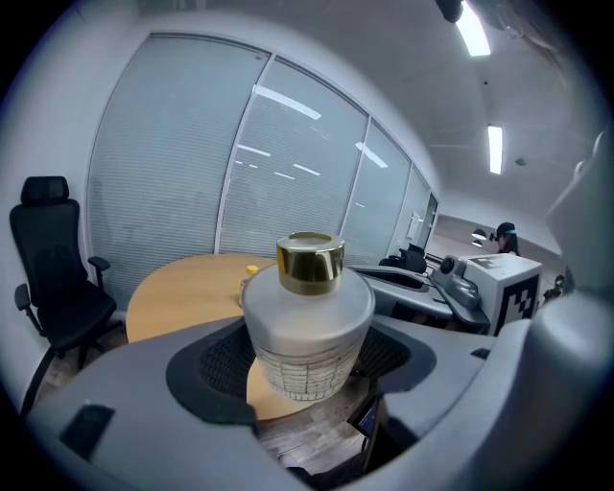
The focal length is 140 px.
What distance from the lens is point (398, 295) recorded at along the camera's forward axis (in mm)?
103

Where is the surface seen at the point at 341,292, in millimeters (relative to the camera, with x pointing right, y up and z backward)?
(16, -21, -62)

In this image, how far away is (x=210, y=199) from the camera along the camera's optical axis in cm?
80.6

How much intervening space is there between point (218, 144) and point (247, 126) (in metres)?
0.228

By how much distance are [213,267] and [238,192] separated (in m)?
0.503

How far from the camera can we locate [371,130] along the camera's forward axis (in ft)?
3.927

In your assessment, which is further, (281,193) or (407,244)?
(407,244)

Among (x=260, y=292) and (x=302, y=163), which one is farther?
(x=302, y=163)

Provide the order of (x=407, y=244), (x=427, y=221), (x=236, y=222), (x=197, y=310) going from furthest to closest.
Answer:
(x=427, y=221) > (x=407, y=244) > (x=236, y=222) > (x=197, y=310)

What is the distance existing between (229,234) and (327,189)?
33.58 inches

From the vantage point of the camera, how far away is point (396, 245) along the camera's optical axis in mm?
2043

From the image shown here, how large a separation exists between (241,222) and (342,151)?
40.39 inches

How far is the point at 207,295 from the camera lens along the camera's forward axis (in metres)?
0.492

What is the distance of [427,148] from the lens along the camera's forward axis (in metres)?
1.775

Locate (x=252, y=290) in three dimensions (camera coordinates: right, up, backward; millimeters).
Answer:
(-26, -21, -65)

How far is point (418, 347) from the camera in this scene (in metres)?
0.044

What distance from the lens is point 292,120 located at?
2.818 ft

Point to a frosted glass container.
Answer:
(308,330)
